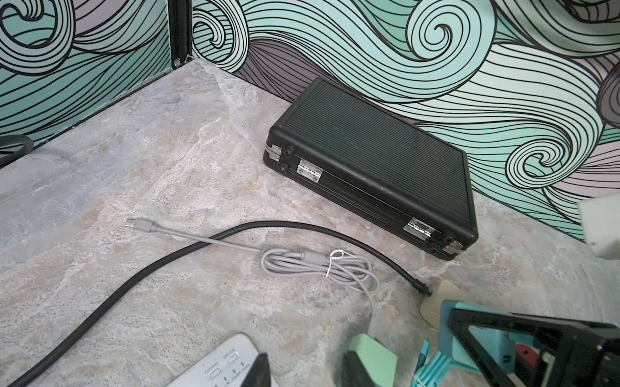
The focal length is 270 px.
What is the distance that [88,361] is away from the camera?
193 millimetres

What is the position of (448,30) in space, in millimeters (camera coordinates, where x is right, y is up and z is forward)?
(224, 246, 450)

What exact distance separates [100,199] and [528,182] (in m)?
0.725

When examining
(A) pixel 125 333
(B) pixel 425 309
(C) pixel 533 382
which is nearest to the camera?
(C) pixel 533 382

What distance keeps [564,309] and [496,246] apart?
11.7 centimetres

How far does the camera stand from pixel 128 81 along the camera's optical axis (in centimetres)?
45.7

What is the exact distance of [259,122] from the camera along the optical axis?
45.7cm

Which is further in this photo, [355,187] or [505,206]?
[505,206]

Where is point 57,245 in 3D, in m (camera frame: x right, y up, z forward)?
(-0.232, -0.045, 0.240)

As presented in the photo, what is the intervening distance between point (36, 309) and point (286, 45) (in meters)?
0.498

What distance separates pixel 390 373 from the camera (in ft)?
0.748

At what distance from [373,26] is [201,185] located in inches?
14.92

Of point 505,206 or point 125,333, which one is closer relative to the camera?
point 125,333

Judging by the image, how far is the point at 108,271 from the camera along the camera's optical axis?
23.8cm

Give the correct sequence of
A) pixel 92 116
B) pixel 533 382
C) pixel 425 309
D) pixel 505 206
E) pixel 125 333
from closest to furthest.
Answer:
pixel 533 382 → pixel 125 333 → pixel 425 309 → pixel 92 116 → pixel 505 206

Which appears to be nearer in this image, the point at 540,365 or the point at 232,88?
the point at 540,365

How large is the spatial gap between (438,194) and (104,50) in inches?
20.20

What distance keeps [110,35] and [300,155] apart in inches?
12.89

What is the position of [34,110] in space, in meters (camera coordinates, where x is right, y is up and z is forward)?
(-0.338, 0.096, 0.329)

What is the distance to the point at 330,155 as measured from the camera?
1.136 feet

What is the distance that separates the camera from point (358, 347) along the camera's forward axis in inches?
9.30

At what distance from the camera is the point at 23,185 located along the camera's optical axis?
0.267 meters

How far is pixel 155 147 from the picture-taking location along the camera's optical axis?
352 mm
